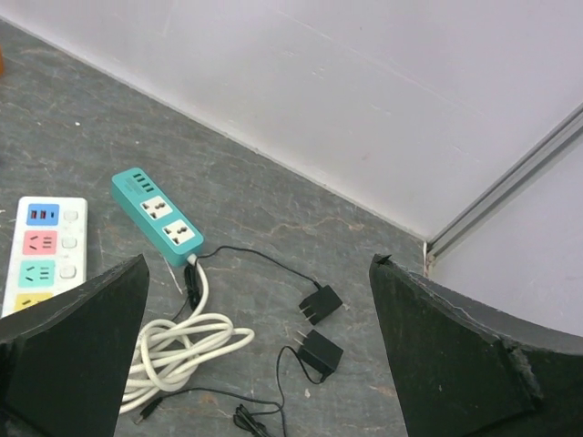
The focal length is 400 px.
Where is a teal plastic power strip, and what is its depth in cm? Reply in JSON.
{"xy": [169, 231], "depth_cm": 52.7}
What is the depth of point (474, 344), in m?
0.077
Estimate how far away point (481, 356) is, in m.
0.075
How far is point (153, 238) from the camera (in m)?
0.534
